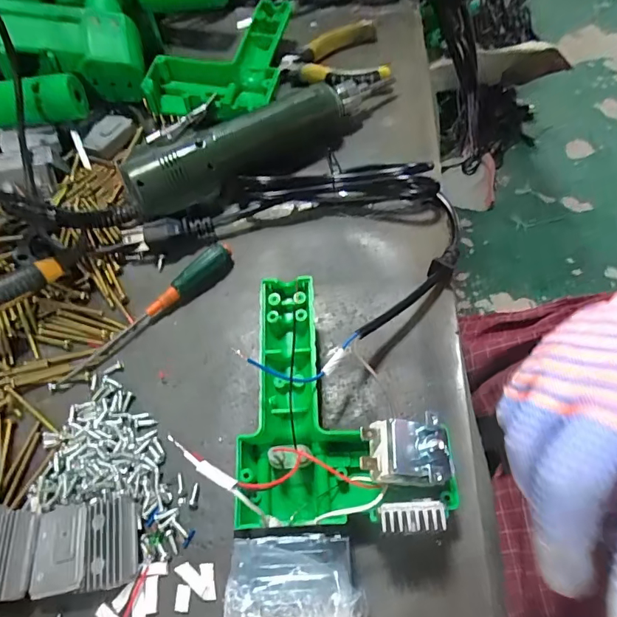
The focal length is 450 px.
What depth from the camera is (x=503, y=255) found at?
1295 millimetres

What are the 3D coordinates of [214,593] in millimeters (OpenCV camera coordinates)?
(-51, 155, 226)

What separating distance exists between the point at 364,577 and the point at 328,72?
425 mm

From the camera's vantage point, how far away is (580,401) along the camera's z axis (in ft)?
0.516

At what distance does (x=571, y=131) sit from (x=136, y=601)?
5.867 ft

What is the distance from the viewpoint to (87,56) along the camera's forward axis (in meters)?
0.442

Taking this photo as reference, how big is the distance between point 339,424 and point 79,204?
0.285 meters

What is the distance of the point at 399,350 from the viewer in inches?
11.85

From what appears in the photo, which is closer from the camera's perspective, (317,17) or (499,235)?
(317,17)

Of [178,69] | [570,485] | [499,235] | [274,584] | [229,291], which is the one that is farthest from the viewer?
[499,235]

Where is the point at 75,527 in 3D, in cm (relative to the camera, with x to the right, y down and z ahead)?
(-12.9, 12.3, 24.2)

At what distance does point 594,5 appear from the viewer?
196.4 cm

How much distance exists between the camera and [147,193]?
0.363 metres

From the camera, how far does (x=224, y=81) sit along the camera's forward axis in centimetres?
46.8

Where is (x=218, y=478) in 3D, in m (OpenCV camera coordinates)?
(-0.041, 0.078, 0.196)

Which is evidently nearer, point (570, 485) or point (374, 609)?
point (570, 485)

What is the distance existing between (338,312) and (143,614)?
0.218 meters

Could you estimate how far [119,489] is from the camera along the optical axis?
259 millimetres

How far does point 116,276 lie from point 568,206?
1.384 m

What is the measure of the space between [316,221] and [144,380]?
7.09 inches

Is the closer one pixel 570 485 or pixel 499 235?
pixel 570 485

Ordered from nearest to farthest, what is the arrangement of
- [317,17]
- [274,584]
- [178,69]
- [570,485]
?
1. [570,485]
2. [274,584]
3. [178,69]
4. [317,17]

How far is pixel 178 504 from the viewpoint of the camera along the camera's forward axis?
0.258 m
